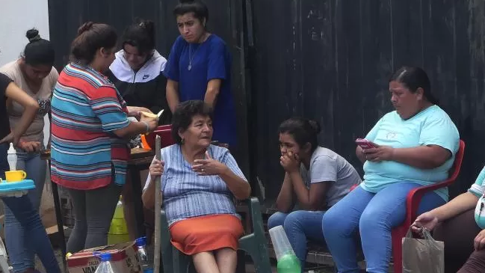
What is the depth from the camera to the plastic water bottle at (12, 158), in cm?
752.3
